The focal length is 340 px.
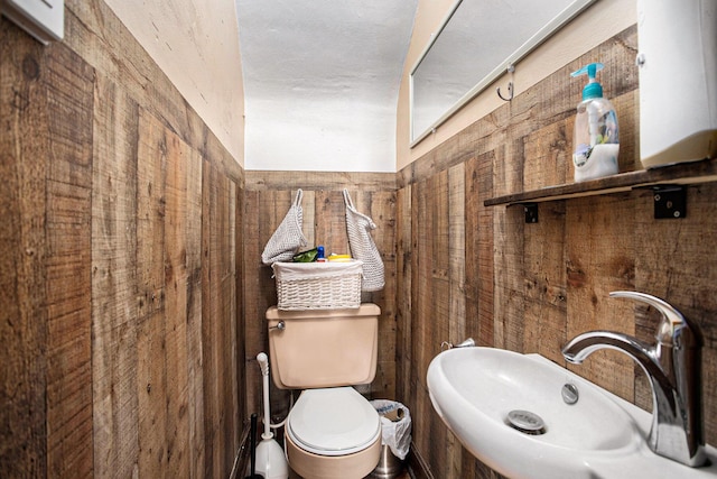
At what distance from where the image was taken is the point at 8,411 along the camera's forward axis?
0.37 meters

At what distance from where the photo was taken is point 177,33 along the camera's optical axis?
900 mm

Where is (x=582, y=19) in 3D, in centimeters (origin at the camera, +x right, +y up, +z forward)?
(48, 47, 74)

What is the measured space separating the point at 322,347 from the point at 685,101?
5.34 feet

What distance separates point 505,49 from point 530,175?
1.28ft

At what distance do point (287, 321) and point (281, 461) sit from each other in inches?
25.3

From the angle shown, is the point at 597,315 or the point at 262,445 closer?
the point at 597,315

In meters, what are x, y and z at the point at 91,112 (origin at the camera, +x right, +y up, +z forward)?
(-0.41, 0.19, 0.52)

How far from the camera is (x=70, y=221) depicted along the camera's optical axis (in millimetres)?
478

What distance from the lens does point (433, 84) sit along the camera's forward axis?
1552 mm

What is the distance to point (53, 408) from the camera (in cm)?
44

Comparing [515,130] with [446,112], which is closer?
[515,130]

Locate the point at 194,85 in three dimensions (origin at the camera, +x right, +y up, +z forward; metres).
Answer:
(-0.50, 0.47, 1.05)

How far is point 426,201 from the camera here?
162cm

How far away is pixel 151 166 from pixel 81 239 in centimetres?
28

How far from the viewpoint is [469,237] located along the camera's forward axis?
3.96ft

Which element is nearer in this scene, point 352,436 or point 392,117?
point 352,436

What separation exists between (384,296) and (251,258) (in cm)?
82

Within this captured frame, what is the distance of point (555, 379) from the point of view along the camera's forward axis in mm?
771

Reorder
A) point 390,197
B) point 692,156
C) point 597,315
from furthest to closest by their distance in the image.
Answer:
point 390,197 → point 597,315 → point 692,156

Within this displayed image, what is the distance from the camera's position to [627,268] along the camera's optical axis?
65 centimetres

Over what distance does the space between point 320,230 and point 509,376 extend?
1.35 metres

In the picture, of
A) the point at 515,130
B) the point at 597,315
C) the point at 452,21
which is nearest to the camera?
the point at 597,315
